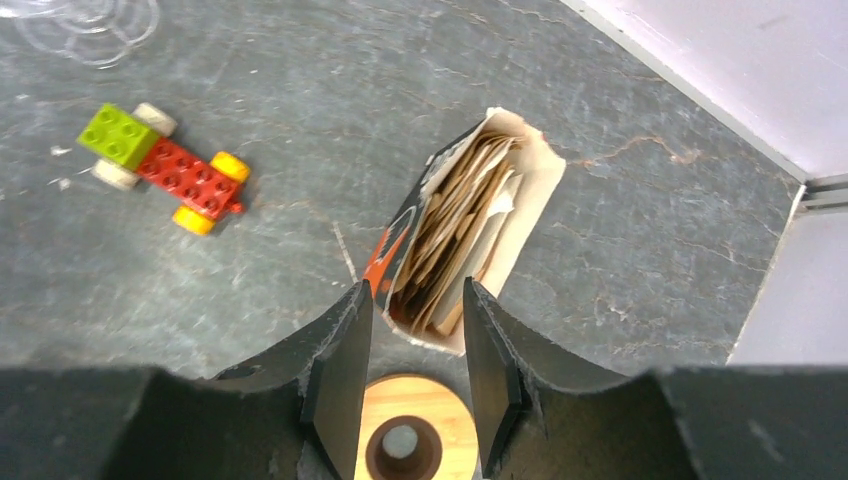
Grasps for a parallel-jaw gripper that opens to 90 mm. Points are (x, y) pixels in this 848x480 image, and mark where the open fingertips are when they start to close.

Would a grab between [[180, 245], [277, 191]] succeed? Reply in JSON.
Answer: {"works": false, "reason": "off_balance"}

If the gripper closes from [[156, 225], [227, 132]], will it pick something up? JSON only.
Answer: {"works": true}

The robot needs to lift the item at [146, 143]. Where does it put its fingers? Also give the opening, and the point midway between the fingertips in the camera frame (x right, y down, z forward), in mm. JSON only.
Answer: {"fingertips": [[159, 203], [201, 144]], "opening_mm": 53, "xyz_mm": [-181, -51, 322]}

